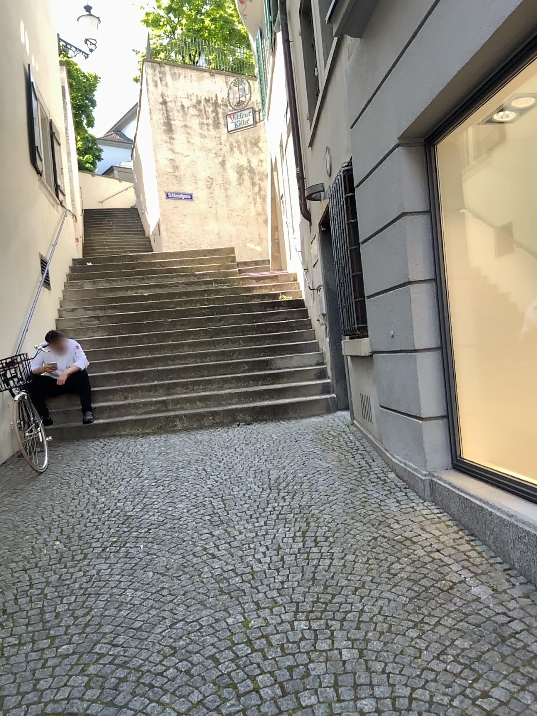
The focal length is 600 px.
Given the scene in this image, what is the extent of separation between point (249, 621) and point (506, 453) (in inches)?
77.2

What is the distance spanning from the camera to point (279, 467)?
459 cm

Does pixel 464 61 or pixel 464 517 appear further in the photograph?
pixel 464 517

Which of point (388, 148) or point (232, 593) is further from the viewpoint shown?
point (388, 148)

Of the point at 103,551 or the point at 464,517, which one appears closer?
the point at 464,517

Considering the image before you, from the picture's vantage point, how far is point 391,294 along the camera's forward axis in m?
3.82

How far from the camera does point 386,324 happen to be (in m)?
3.95

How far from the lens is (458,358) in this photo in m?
3.57

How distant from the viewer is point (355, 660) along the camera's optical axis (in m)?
2.06

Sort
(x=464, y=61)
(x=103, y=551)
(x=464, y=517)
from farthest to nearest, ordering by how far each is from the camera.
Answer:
1. (x=103, y=551)
2. (x=464, y=517)
3. (x=464, y=61)

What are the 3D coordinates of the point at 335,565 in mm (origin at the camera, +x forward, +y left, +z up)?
(2789, -308, -975)

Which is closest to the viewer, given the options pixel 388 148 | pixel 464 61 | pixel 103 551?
pixel 464 61

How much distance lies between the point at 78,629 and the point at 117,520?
128cm

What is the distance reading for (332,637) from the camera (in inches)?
86.8

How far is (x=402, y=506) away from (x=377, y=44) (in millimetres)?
2784

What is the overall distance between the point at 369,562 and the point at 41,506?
2402 millimetres

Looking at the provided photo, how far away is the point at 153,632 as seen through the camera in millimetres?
2352

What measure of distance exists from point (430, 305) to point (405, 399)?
65 centimetres

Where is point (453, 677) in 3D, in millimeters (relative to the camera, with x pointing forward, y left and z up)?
(1918, -589, -1030)

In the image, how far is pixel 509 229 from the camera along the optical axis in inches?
141

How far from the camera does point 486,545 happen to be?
2803mm

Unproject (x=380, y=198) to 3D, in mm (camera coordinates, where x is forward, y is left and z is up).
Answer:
(3861, -715, 1016)

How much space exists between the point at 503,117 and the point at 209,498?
297 cm
